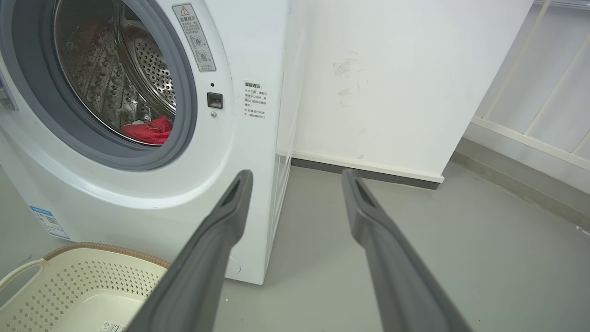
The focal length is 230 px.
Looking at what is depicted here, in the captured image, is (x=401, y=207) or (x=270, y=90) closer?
(x=270, y=90)

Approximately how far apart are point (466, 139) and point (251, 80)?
5.084 feet

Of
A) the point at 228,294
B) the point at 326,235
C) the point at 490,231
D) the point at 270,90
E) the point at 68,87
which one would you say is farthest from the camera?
the point at 490,231

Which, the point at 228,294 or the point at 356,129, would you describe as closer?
the point at 228,294

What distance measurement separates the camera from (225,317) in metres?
0.514

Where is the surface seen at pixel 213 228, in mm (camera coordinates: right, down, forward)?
(-28, 23, 78)

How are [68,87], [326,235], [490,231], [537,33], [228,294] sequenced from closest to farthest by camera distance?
[68,87] < [228,294] < [326,235] < [490,231] < [537,33]

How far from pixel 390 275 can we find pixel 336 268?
66.0 cm

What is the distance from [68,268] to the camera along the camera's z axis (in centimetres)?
46.4

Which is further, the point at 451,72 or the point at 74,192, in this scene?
the point at 451,72

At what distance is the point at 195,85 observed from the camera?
13.08 inches

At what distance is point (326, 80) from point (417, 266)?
0.863m

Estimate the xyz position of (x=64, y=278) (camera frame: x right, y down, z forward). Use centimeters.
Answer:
(-49.2, 25.1, 46.2)

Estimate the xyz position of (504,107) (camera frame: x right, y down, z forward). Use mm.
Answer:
(1107, -291, 1154)

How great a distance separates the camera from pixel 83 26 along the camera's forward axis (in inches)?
19.64

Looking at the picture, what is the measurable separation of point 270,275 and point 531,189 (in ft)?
4.094

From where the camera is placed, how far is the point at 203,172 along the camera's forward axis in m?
0.414

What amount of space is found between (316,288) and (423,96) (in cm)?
75.2

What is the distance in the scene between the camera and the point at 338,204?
2.897 ft

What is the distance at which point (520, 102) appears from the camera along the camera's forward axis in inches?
43.35

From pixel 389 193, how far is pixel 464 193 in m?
0.377

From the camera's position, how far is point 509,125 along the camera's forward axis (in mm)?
1164

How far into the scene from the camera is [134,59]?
72.0 cm
